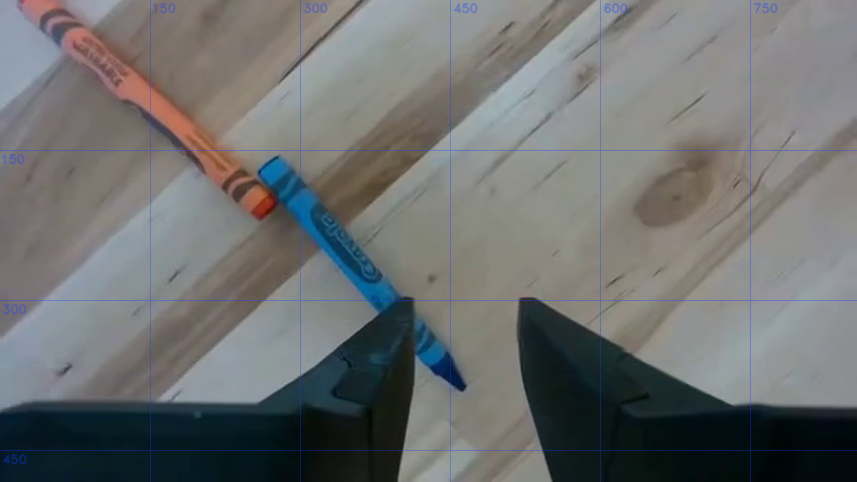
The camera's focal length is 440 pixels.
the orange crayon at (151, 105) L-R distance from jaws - Left 8.8 centimetres.
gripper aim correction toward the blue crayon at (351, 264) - Left 3.4 centimetres, then up 0.6 centimetres.
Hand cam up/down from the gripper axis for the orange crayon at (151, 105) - Up.
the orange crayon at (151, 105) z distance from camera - 11.9 centimetres.
